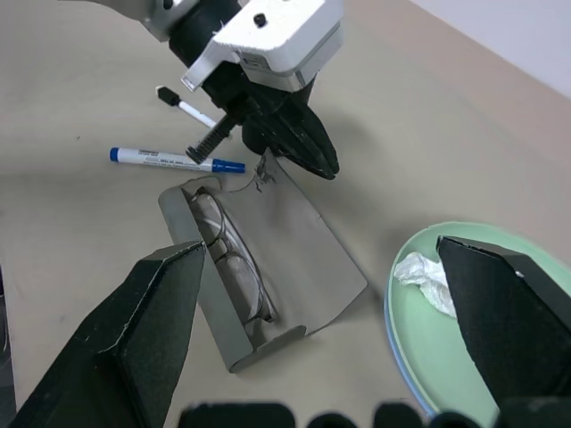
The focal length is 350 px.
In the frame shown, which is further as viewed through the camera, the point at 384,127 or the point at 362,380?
the point at 384,127

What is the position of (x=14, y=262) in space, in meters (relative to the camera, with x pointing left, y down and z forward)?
(0.196, 0.036, 0.258)

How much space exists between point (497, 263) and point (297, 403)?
18.9cm

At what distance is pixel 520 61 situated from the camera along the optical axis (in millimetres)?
600

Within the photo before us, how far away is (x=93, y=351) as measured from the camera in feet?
0.19

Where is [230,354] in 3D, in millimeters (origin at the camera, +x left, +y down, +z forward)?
(31, 89, 222)

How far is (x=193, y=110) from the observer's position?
0.38 metres

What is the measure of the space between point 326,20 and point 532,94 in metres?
0.55

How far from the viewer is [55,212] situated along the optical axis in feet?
0.95

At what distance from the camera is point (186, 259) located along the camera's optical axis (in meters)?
0.09

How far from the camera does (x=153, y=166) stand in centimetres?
33.4

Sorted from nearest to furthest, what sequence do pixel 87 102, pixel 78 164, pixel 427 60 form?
pixel 78 164
pixel 87 102
pixel 427 60

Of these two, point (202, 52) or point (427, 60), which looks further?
point (427, 60)

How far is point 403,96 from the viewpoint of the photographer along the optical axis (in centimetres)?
47.6

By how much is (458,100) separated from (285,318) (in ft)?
1.40

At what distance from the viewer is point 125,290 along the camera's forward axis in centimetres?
7.1

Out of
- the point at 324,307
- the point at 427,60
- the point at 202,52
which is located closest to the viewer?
the point at 202,52

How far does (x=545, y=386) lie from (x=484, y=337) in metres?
0.02

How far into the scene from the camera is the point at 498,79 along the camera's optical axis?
1.834 ft

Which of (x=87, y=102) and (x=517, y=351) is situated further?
(x=87, y=102)

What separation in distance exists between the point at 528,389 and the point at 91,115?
0.41 m

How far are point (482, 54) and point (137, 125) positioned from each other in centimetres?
58.6

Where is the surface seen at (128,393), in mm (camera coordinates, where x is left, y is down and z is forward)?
(27, 32, 63)
